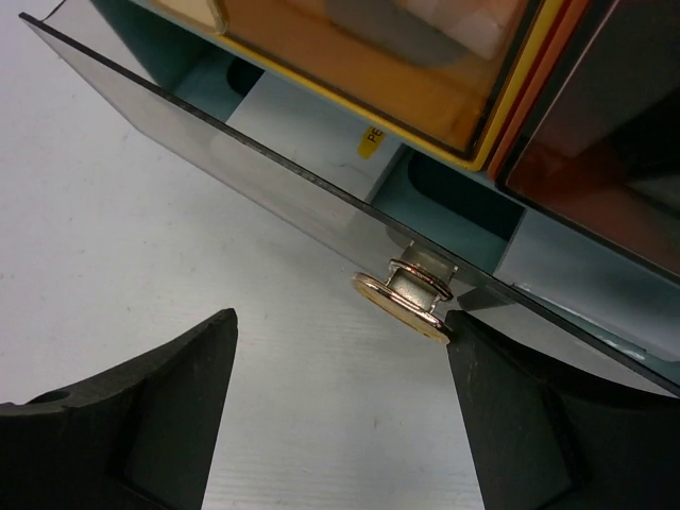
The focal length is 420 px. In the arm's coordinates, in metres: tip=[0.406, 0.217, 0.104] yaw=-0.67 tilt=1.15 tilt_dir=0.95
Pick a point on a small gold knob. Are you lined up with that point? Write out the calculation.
Small gold knob: pixel (402, 303)
Where the gripper would land if lowered vertically: (360, 352)
Gap right in the picture ≈ 0.021 m
Gap up in the picture ≈ 0.004 m
Picture right, in the arm's axes = (cos(yaw), sin(yaw)) = (cos(-0.67), sin(-0.67)) = (0.784, -0.621)
Picture up, in the arm's axes = (-sin(yaw), cos(yaw)) = (0.621, 0.784)
Move = gap right × picture right + gap up × picture up = 0.021 × (0.784, -0.621) + 0.004 × (0.621, 0.784) = (0.019, -0.010) m
Goal = tip + move = (0.406, 0.217) + (0.019, -0.010) = (0.425, 0.207) m
Length of the move = √(0.019² + (-0.010)²) = 0.021 m
Lined up (within 0.02 m)? 0.021 ≥ 0.02, so no
